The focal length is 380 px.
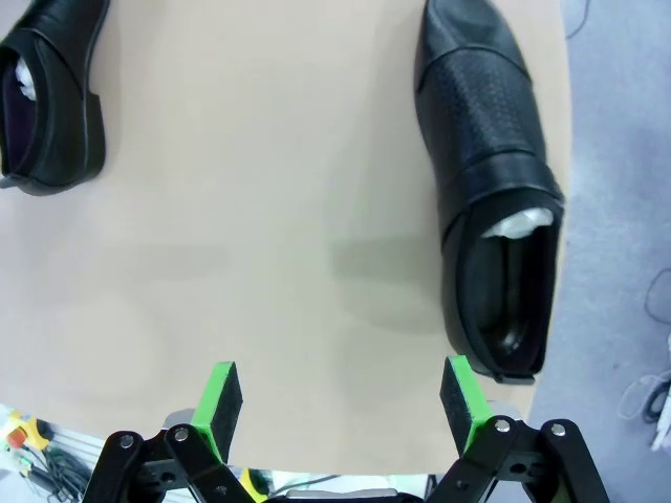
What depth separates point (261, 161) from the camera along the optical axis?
275 mm

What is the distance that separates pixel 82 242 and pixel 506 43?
1.278 ft

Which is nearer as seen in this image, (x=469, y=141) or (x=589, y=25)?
(x=469, y=141)

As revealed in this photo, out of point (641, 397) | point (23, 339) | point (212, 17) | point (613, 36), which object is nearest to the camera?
point (212, 17)

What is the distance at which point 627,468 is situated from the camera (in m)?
1.500

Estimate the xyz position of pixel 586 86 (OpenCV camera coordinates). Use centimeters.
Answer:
(85.4, -59.2, 99.5)

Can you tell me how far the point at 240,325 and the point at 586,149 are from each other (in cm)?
127.1

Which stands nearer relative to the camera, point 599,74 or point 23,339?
point 23,339

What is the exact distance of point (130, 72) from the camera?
0.848 feet

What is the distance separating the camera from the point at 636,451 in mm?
1460

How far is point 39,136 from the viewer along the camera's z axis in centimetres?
19.6

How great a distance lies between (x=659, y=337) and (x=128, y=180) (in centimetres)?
196.4

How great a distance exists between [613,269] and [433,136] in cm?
137.6

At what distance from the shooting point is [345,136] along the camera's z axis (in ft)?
0.873

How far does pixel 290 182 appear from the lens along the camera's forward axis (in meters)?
0.279

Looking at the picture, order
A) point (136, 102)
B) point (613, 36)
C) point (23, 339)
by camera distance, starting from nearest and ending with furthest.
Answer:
point (136, 102) → point (23, 339) → point (613, 36)

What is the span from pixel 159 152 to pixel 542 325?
12.11 inches

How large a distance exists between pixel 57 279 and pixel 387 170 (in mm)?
340

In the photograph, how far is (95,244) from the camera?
0.304 metres

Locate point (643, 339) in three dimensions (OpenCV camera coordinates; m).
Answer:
(1.355, 0.347, 1.253)

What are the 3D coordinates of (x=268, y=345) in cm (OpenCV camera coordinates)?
(-5.7, 7.3, 31.9)

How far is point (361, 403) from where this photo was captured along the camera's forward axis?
1.090 ft

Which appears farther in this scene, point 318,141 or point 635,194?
point 635,194
